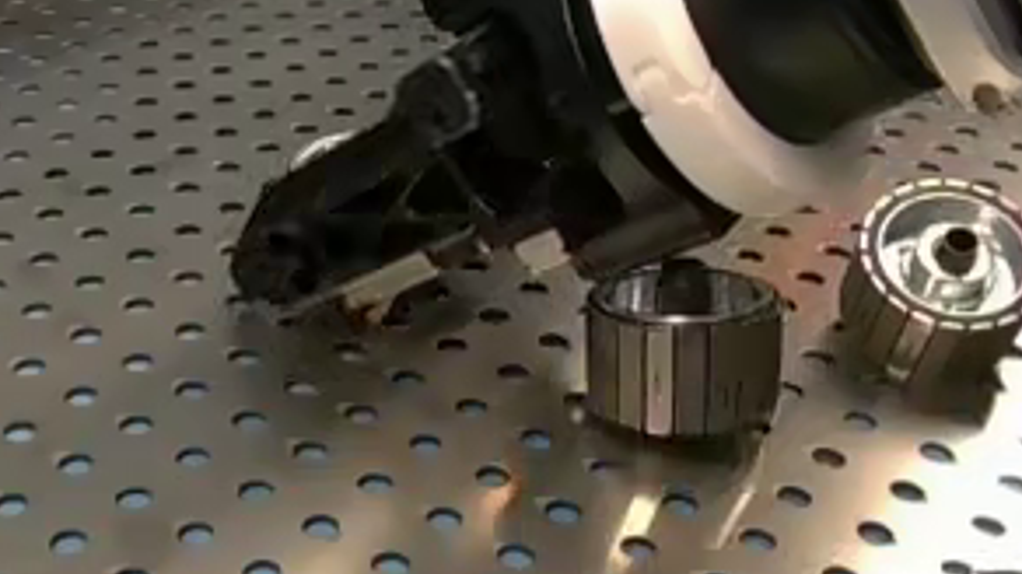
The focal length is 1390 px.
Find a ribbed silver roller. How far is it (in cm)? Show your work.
Pixel: (946, 278)
Edge pixels: (896, 382), (980, 185)
Size in the image = √((980 − 896)² + (382 − 185)²) = 214 px
True size ≈ 4.5 cm
Distance from the camera = focal length × true size / size in the image = 1390 × 4.5 / 214 = 29.2 cm
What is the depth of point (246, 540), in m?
0.25
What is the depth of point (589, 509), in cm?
26.4
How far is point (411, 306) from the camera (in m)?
0.31
